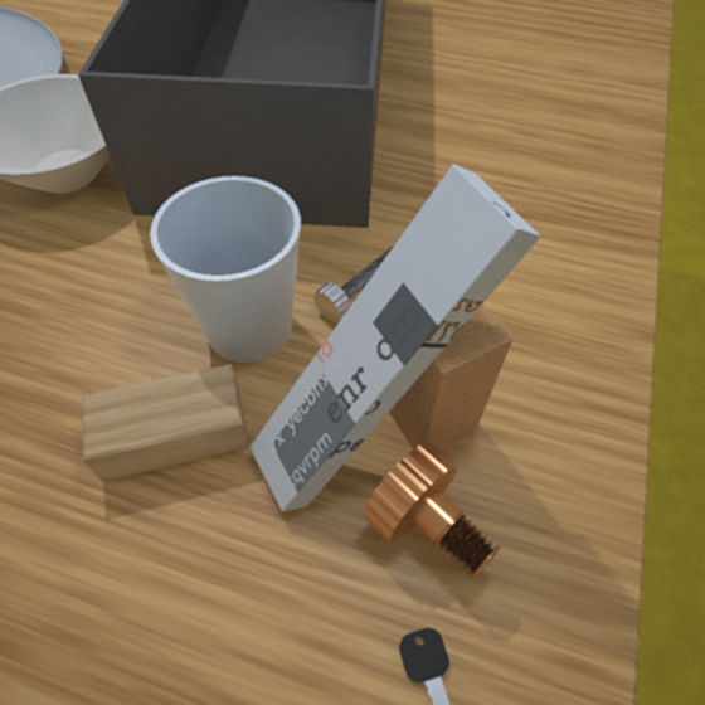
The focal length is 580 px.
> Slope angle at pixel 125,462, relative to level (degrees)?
90
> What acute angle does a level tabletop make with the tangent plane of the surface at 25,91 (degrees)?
61
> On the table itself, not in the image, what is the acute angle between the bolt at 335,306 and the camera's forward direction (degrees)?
43
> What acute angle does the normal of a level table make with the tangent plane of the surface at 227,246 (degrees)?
8
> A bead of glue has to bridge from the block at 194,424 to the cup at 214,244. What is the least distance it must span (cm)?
1.6
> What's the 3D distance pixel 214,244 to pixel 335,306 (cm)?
7.9
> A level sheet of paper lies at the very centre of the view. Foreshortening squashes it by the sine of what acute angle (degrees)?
55
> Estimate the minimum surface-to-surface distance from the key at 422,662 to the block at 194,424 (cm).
12.3
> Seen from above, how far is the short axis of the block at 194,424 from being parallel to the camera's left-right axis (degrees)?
74
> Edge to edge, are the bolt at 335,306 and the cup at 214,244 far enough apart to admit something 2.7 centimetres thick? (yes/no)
No.
